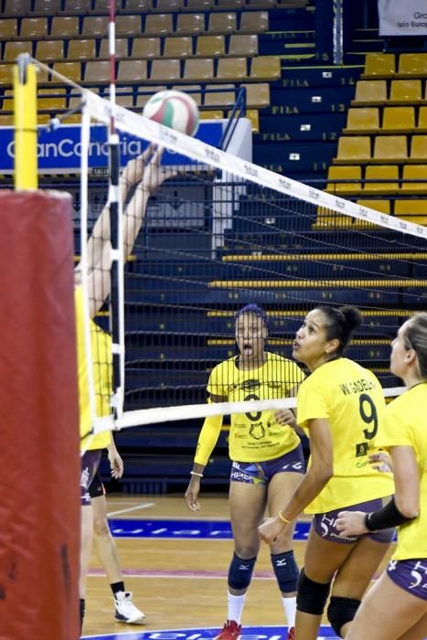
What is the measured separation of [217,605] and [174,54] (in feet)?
35.0

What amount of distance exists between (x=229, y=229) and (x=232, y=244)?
271 mm

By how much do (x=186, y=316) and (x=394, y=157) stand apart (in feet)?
14.6

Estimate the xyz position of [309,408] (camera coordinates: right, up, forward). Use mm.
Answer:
(395, -363, 4504)

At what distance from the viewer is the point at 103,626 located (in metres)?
6.48

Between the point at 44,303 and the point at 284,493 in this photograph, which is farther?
the point at 284,493

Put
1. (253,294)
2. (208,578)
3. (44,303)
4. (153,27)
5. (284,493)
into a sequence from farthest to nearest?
1. (153,27)
2. (253,294)
3. (208,578)
4. (284,493)
5. (44,303)

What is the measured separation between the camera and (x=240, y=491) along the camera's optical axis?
20.0ft

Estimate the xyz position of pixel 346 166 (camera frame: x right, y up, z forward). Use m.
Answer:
(1.69, 1.93, 13.83)

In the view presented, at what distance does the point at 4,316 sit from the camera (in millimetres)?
2957

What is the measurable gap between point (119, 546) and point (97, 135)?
533cm

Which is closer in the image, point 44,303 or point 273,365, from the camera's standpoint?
point 44,303

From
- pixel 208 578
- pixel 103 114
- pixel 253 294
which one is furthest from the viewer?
pixel 253 294

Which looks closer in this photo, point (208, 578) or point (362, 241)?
point (208, 578)

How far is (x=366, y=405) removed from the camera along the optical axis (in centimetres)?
477

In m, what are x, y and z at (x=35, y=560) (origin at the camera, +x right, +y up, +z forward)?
(-0.48, -0.65, 2.97)

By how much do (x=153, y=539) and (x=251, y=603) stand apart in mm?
2362

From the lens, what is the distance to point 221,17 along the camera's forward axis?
16312 millimetres

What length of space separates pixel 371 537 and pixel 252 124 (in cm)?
1043

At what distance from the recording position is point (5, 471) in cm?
296

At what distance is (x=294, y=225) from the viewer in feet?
39.5

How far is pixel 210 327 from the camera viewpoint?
11.0 m

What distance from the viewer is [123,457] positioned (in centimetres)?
1186
